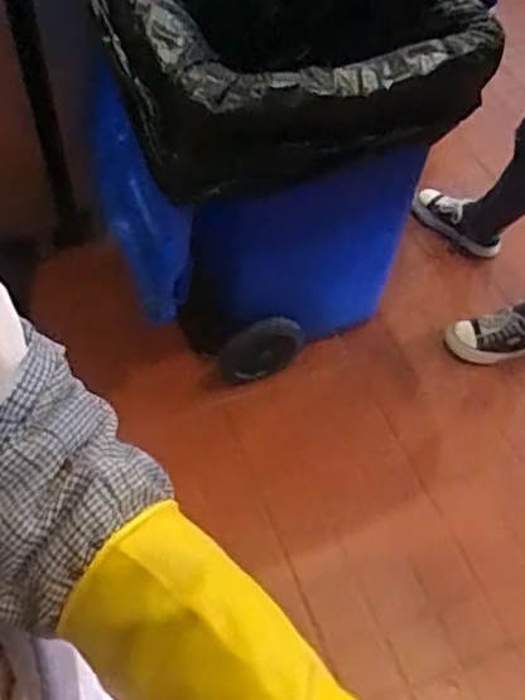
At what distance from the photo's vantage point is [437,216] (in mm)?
1773

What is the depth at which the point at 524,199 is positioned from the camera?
161.8 centimetres

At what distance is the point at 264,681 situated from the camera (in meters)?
0.33

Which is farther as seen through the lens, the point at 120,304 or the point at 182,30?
the point at 120,304

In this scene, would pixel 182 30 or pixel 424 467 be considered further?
pixel 424 467

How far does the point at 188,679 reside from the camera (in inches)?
13.20

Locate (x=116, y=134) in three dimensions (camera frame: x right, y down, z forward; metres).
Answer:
(-0.269, -0.398, 1.360)

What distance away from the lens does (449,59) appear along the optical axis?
1087 mm

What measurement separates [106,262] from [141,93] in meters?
0.52

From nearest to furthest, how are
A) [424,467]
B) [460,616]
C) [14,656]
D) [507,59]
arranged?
[14,656] → [460,616] → [424,467] → [507,59]

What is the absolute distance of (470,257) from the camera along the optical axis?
1.78 meters

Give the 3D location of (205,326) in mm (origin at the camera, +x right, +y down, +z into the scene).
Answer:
(-122, -53, 1602)

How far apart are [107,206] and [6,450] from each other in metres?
1.19

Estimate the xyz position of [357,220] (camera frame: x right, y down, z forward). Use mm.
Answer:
(169, -232, 1344)

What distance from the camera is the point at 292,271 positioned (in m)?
1.46

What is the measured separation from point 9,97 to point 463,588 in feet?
3.69

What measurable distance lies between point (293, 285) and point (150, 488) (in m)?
1.14

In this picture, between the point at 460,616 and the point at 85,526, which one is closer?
the point at 85,526

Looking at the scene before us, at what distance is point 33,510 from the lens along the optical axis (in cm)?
34.4

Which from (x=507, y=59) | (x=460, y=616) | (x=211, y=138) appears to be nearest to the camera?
(x=211, y=138)

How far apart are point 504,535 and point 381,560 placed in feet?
0.92

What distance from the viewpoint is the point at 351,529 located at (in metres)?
1.36

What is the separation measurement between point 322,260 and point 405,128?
36.8 centimetres
